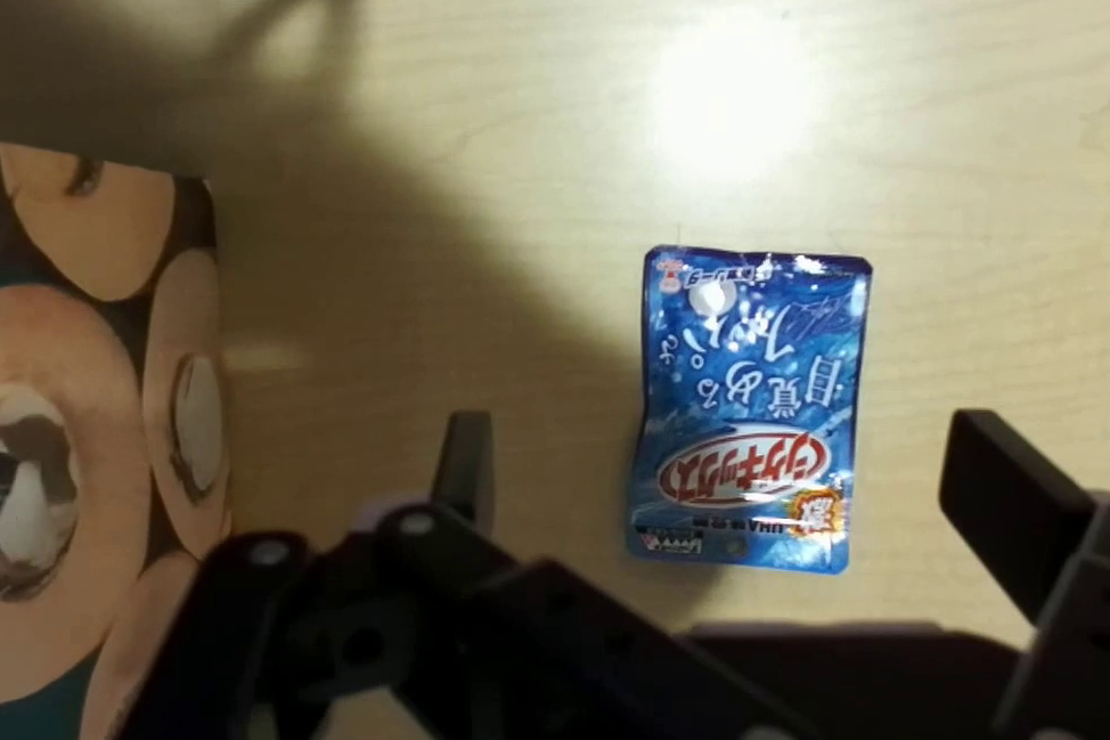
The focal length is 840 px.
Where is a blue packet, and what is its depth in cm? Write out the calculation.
Pixel: (752, 314)
Opposite edges: (736, 564), (758, 253)
Span in the image = sqrt((758 - 736)^2 + (564 - 253)^2) = 312 px
True span ≈ 11.9 cm
Depth = focal length * true span / span in the image = 840 * 11.9 / 312 = 32.0 cm
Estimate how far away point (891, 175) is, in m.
0.310
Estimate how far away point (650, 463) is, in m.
0.317
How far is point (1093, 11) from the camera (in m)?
0.301
